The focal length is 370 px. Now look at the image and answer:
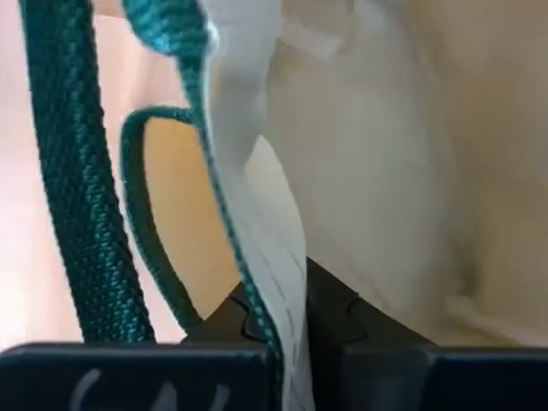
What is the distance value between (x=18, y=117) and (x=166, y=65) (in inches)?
3.19

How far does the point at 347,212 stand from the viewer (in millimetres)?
188

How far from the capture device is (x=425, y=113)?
190 mm

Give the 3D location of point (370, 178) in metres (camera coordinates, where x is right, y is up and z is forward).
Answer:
(0.048, 0.013, 0.188)

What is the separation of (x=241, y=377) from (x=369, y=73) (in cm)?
17.5

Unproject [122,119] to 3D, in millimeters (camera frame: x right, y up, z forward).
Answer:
(-77, 44, 183)

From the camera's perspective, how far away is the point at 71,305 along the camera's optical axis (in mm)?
189

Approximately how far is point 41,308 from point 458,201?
0.228 m

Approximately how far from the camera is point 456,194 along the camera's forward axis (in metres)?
0.199

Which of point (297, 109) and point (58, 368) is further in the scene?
point (297, 109)

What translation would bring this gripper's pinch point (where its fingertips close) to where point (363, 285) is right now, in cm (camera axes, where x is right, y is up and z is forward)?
(4.3, -2.1, 8.1)

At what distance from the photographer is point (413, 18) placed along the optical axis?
18.5 centimetres

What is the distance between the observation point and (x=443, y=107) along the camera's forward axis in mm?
194

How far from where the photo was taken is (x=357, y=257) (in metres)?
0.189

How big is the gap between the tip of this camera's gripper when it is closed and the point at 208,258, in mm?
86

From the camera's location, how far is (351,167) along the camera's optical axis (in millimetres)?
187

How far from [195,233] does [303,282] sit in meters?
0.115

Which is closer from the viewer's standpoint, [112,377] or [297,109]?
[112,377]

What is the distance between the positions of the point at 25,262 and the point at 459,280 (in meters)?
0.233

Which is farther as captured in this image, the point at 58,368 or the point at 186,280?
the point at 186,280

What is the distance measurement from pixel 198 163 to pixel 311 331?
131mm

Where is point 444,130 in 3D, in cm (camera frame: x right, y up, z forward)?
(8.6, 3.8, 19.4)

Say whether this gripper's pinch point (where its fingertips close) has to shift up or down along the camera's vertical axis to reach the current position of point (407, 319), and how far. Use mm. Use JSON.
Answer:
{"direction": "down", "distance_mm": 39}

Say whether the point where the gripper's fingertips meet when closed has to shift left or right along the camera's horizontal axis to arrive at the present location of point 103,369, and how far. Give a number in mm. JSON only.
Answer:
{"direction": "left", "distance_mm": 18}

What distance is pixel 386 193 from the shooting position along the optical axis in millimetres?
190
